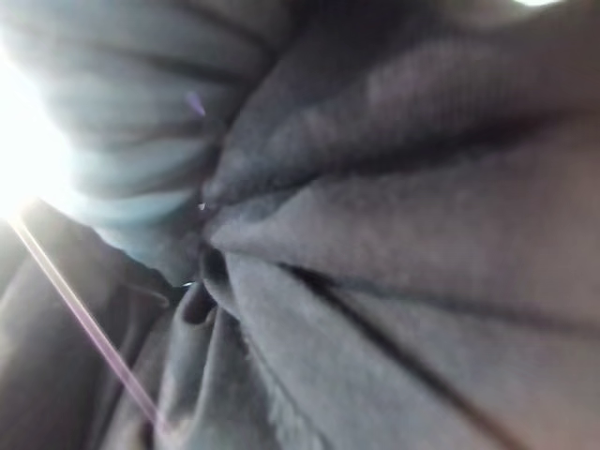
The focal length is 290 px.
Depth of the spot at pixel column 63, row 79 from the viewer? 75 millimetres.
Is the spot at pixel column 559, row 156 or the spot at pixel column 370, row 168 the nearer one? The spot at pixel column 559, row 156.
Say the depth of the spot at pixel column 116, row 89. 74 millimetres.
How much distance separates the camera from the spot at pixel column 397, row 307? 82 millimetres.
